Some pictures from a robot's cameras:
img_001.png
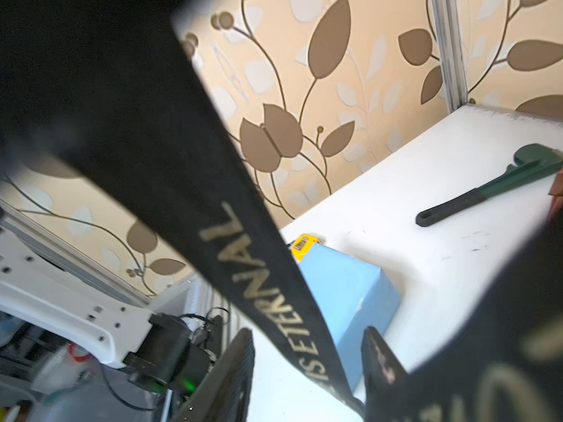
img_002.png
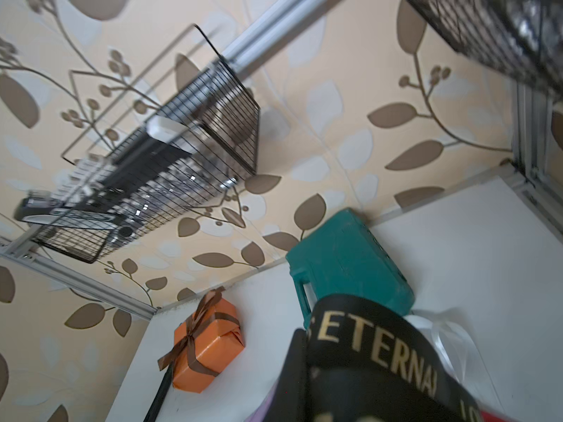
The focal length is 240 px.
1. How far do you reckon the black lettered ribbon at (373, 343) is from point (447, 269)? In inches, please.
16.0
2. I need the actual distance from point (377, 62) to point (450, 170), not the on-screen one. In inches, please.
10.4
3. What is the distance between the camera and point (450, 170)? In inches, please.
17.9
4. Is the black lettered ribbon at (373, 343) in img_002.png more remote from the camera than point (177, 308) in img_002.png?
No
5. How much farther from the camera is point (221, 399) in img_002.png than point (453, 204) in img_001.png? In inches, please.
6.5
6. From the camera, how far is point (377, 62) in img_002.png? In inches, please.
13.9
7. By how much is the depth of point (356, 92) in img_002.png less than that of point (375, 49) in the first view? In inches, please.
5.6
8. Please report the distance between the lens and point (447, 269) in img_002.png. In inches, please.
15.1
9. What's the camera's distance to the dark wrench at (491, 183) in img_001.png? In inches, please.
13.8
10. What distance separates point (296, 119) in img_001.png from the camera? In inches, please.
23.0
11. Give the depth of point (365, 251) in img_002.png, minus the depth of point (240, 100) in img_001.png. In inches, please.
-4.3
